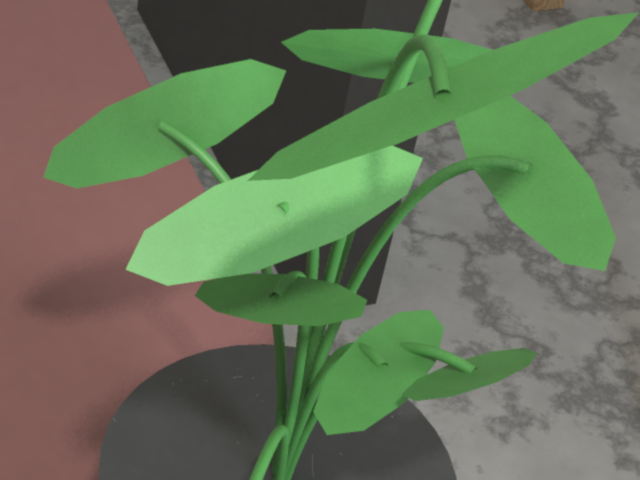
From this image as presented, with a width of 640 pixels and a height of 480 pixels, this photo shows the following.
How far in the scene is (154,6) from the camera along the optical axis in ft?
6.76

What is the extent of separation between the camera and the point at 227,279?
53.5 cm

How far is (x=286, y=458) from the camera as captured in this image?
2.009 ft

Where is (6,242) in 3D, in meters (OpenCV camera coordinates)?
(-0.171, 0.001, 0.893)

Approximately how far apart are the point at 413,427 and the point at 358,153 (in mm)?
315

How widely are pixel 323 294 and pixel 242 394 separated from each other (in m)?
0.18

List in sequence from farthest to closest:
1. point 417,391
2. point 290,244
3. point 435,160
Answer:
point 435,160 > point 417,391 > point 290,244

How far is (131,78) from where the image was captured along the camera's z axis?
1.02m

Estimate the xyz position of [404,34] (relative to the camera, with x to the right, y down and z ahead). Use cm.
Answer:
(3.2, -7.8, 62.4)

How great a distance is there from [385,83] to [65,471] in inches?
15.17

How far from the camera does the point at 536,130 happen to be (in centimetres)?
51.1

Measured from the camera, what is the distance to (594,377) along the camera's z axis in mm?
1760

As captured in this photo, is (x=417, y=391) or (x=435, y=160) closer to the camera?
(x=417, y=391)

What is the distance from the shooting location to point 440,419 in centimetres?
167.9

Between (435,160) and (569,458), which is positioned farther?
(435,160)

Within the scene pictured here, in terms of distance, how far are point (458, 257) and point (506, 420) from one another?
0.809 feet

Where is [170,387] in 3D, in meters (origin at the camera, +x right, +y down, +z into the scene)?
(-0.060, 0.059, 0.661)

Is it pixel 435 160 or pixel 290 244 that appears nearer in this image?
pixel 290 244

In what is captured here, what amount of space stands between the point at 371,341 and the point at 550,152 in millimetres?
96

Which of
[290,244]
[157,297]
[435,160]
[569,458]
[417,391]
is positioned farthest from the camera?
[435,160]

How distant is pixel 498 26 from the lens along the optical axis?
2.24 meters

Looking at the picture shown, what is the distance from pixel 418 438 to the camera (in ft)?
2.17

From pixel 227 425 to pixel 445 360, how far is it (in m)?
0.14
